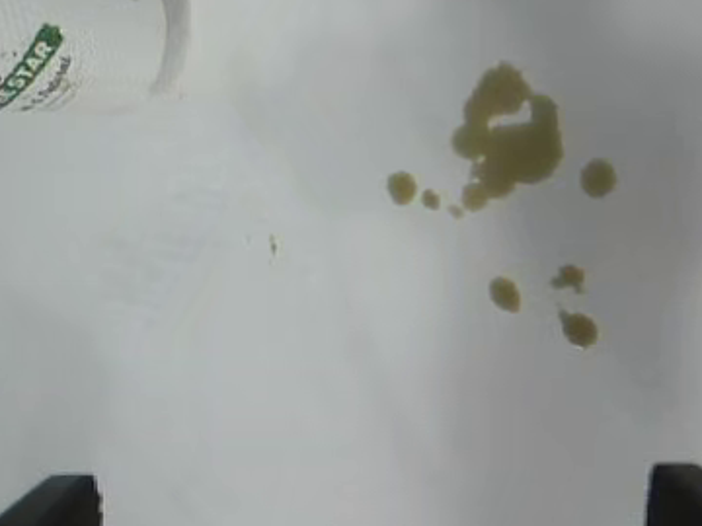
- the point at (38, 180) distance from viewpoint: 0.47 m
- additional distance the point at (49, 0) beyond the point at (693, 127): 0.05 m
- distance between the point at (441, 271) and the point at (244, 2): 0.13 m
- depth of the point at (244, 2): 0.39 m
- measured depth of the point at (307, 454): 0.39 m
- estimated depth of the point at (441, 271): 0.35 m
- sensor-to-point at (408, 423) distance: 0.36 m
